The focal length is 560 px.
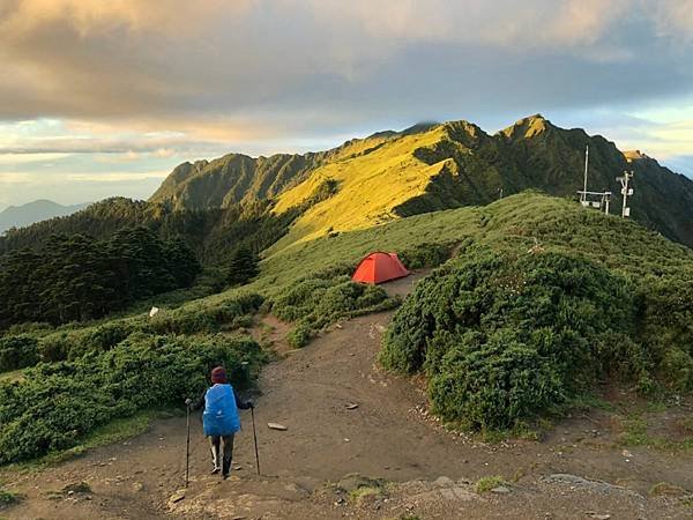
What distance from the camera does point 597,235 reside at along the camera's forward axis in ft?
90.1

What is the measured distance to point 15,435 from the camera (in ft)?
34.8

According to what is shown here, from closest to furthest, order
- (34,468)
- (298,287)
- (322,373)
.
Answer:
1. (34,468)
2. (322,373)
3. (298,287)

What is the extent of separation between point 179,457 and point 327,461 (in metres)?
2.80

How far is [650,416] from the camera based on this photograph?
1152cm

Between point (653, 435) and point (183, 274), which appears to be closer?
point (653, 435)

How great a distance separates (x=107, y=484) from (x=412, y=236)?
30.3 metres

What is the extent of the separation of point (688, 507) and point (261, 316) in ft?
66.0

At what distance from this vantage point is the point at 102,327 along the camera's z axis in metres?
23.8

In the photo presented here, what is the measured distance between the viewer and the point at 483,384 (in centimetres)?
1178

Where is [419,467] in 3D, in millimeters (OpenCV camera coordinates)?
(1359, 3843, 10344)

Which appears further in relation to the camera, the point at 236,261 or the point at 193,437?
the point at 236,261

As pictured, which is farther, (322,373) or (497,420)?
(322,373)

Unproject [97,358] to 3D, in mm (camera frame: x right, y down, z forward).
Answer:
(-7007, 2780, 15711)

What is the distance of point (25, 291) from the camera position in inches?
1937

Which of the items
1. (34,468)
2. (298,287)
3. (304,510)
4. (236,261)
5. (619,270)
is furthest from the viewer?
(236,261)

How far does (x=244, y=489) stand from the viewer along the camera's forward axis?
28.3 ft

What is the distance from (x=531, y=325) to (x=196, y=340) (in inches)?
401

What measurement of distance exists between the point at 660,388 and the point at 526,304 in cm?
343

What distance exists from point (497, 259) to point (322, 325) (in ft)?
25.6

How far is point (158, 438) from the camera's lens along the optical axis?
11.5 metres

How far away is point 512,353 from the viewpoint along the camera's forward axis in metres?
12.2

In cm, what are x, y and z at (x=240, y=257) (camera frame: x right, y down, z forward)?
(-998, -27, 5269)
